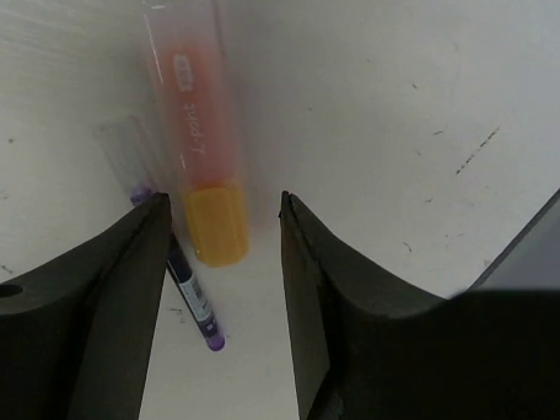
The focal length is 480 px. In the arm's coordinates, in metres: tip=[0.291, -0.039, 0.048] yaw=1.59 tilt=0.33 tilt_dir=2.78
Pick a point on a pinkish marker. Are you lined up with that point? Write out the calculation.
Pinkish marker: pixel (197, 161)
Where the gripper would land: (217, 151)
Offset right in the image ≈ -0.007 m
Offset up in the image ≈ -0.003 m
Image right, in the arm's axes = (cos(yaw), sin(yaw)) = (cos(1.59), sin(1.59)) = (-0.019, 1.000)
Image up, in the arm's axes = (-sin(yaw), cos(yaw)) = (-1.000, -0.019)
Move = offset right * image right + offset up * image up = -0.007 * (-0.019, 1.000) + (-0.003) * (-1.000, -0.019) = (0.003, -0.007) m
Target = tip + move = (0.291, -0.039) + (0.003, -0.007) = (0.294, -0.046) m
Length of the move = sqrt(0.003^2 + (-0.007)^2) = 0.008 m
Lined up (within 0.02 m)? 0.008 < 0.02, so yes
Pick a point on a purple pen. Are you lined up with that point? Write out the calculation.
Purple pen: pixel (184, 283)
Where the gripper would land: (217, 151)
Offset right in the image ≈ -0.015 m
Offset up in the image ≈ -0.072 m
Image right, in the arm's axes = (cos(yaw), sin(yaw)) = (cos(1.59), sin(1.59)) = (-0.019, 1.000)
Image up, in the arm's axes = (-sin(yaw), cos(yaw)) = (-1.000, -0.019)
Move = offset right * image right + offset up * image up = -0.015 * (-0.019, 1.000) + (-0.072) * (-1.000, -0.019) = (0.072, -0.014) m
Target = tip + move = (0.291, -0.039) + (0.072, -0.014) = (0.363, -0.053) m
Length of the move = sqrt(0.072^2 + (-0.014)^2) = 0.073 m
Lined up (within 0.02 m)? 0.073 >= 0.02, so no
